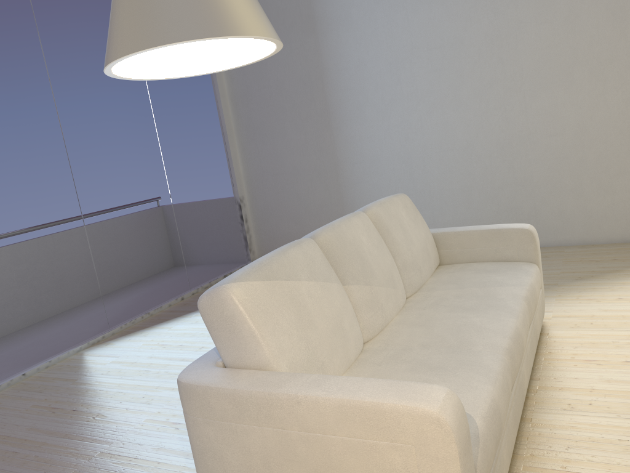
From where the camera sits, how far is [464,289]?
2722mm

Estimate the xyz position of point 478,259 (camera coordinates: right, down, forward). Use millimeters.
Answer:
(963, 136, 3215)

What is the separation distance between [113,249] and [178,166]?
3.65ft

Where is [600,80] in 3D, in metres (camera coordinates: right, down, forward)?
(2.25, -1.23, 4.29)

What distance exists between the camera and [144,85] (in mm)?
4836

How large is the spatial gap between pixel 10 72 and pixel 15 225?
3.42 ft

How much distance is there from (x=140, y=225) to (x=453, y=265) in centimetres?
275

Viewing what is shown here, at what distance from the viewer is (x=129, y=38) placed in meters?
0.41

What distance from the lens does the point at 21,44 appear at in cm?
382

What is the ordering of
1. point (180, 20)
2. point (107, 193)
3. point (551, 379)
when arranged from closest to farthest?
point (180, 20) → point (551, 379) → point (107, 193)

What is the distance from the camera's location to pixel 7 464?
2.54m

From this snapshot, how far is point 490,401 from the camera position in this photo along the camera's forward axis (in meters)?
1.67

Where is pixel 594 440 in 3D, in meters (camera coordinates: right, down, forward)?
(1.02, 0.74, 1.99)

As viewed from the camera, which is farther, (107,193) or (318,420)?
(107,193)

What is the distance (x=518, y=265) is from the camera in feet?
9.87

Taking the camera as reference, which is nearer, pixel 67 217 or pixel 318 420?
pixel 318 420

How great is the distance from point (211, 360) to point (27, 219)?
2.61 meters

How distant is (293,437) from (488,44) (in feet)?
13.3

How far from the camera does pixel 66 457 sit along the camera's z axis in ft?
8.23

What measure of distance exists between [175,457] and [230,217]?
144 inches

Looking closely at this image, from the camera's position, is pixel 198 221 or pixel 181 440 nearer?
pixel 181 440

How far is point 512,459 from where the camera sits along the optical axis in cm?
196

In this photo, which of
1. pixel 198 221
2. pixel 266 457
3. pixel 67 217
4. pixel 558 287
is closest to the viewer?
pixel 266 457
